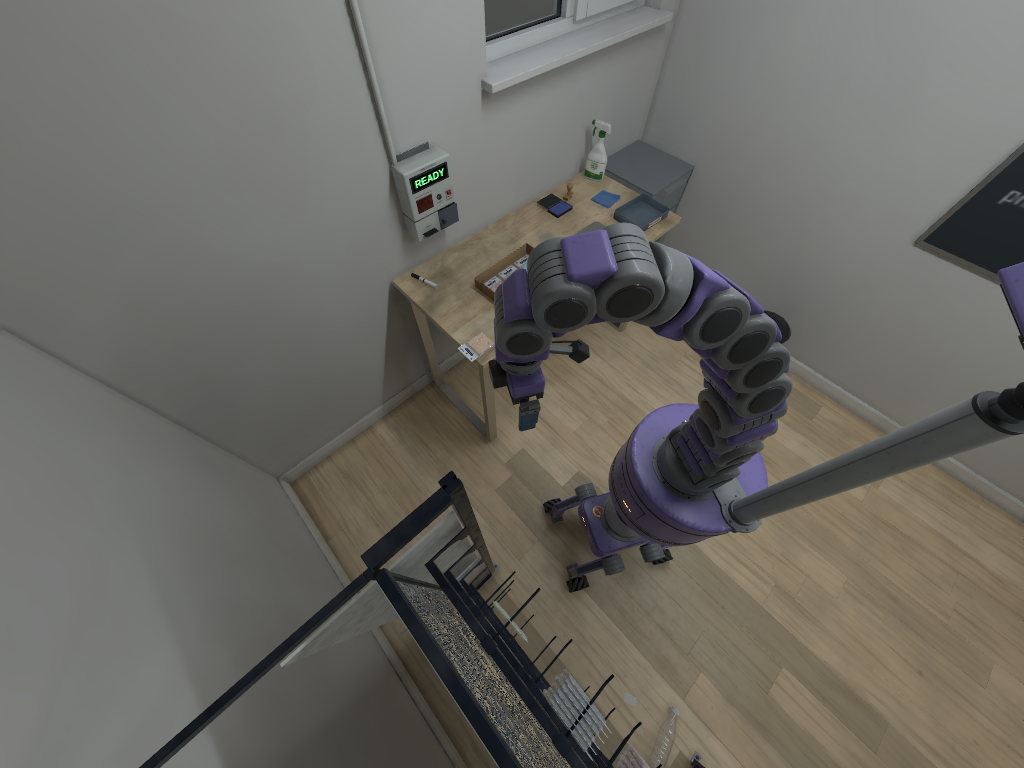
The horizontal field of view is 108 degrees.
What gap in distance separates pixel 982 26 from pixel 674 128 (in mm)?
1108

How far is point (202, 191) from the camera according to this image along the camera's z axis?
0.99 m

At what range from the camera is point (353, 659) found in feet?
4.24

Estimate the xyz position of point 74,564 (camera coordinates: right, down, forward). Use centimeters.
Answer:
(-75.0, 31.0, 63.8)

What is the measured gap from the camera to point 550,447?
2149mm

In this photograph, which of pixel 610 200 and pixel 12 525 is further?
pixel 610 200

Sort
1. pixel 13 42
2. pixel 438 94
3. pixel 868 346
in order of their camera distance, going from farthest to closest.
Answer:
pixel 868 346
pixel 438 94
pixel 13 42

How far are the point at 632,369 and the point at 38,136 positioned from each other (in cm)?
245.3

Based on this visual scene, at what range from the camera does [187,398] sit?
1328 millimetres

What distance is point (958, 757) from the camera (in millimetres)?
1491

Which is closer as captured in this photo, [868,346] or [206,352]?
[206,352]

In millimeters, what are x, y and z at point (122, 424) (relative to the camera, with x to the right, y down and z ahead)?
(-1107, 115, 1057)

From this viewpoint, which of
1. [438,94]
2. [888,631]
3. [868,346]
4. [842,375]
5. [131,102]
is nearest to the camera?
[131,102]

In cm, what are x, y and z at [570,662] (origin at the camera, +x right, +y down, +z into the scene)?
(25.8, 122.6, 163.8)

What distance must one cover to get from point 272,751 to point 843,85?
278.3 cm

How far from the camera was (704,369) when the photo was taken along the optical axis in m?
0.59

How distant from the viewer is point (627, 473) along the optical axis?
984 millimetres

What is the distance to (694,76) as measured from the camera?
6.173 feet

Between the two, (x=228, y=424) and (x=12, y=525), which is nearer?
(x=12, y=525)

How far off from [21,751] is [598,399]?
2208 mm

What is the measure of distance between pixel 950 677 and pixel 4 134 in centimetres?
351.2

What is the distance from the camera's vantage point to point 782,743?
4.949ft

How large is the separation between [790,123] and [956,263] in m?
0.93
